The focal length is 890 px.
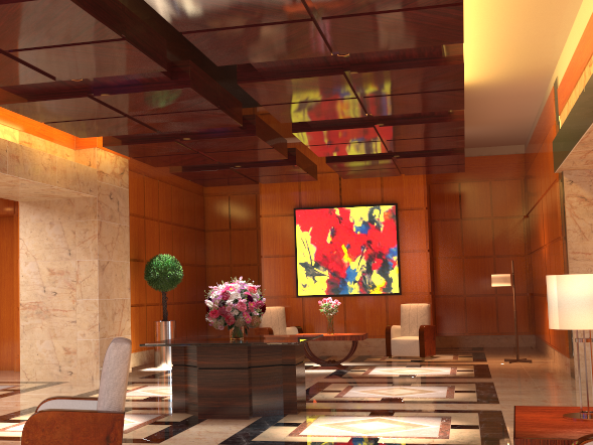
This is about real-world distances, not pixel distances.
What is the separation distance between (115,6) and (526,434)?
455cm

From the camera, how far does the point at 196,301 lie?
19303mm

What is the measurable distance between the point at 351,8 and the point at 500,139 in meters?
12.2

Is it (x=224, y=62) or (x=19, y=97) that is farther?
(x=19, y=97)

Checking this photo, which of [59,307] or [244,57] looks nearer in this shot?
[244,57]

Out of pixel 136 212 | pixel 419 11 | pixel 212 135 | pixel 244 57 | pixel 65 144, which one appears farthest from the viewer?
pixel 136 212

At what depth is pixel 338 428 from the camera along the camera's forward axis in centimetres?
803

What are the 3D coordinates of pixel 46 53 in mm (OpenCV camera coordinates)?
(-2109, -1427, 7394)

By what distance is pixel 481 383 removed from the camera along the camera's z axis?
11.7 metres

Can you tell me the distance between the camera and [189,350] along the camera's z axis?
9.14 m

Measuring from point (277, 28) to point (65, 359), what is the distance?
7890 millimetres

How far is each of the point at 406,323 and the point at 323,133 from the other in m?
5.86

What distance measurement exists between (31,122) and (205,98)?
3.75 metres

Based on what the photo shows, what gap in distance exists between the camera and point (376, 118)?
11.3 meters

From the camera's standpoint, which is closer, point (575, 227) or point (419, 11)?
point (419, 11)

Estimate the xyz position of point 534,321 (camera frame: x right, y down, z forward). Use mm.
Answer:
(4675, 1959, 18084)

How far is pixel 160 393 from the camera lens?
36.6 feet

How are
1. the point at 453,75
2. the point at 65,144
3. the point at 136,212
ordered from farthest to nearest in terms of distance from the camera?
the point at 136,212 > the point at 65,144 > the point at 453,75

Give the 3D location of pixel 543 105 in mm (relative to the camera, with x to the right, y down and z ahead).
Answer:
(3901, -1865, 14518)

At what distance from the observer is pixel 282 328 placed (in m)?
16.9

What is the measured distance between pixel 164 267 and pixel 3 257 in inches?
114

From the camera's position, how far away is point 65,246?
1332 centimetres

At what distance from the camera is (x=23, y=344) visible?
13337mm
